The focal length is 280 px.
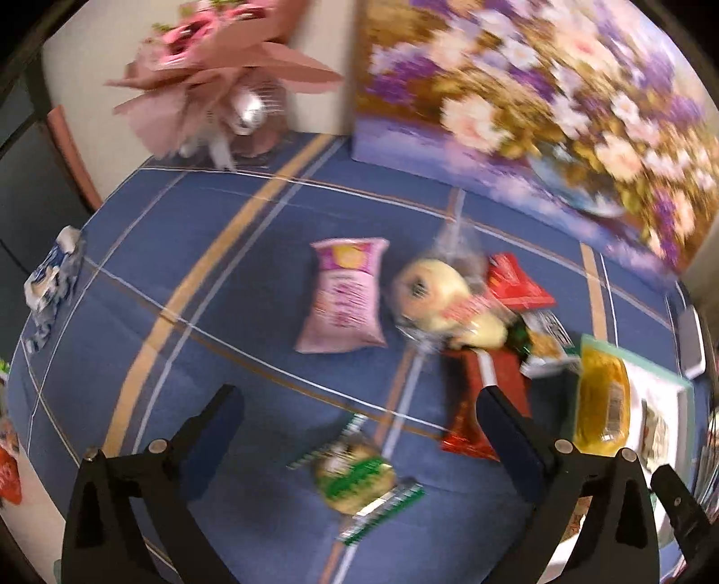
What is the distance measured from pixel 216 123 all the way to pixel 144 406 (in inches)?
12.61

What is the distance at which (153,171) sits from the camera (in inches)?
14.89

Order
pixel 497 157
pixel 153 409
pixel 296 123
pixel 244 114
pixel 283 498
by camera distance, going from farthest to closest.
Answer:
1. pixel 296 123
2. pixel 497 157
3. pixel 244 114
4. pixel 153 409
5. pixel 283 498

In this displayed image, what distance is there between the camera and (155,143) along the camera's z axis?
8.63 inches

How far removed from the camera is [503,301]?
0.609 feet

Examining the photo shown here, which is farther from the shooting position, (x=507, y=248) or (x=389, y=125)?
(x=389, y=125)

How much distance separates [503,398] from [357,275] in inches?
5.64

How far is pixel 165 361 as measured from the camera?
0.20 m

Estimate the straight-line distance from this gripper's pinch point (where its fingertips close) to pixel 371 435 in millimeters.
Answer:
77

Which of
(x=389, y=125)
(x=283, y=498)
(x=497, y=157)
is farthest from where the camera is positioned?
(x=389, y=125)

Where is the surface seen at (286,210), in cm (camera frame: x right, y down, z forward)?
(-8.2, -11.4, 29.7)

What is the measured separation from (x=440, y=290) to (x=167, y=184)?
0.46m

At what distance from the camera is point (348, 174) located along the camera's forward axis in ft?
1.09

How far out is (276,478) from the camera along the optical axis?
6.44 inches

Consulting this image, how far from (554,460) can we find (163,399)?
263 millimetres

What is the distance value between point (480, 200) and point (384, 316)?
0.710 ft

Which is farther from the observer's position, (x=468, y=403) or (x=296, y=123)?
(x=296, y=123)

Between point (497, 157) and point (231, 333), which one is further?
point (497, 157)

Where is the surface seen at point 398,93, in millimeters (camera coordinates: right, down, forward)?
(49, -262, 259)

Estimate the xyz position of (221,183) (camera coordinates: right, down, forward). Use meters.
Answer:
(-0.197, -0.181, 0.333)

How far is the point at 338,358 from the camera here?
0.21m

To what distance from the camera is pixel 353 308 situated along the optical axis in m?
0.20

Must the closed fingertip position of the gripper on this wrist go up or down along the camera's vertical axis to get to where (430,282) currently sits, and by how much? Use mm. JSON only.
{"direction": "up", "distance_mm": 52}

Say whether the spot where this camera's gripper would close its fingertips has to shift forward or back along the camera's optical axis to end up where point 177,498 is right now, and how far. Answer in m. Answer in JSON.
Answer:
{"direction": "back", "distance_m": 0.087}

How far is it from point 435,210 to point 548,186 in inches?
6.36

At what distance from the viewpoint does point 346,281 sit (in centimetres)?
20.5

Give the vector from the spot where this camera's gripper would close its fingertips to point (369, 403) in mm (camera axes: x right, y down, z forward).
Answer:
(8, 35, 64)
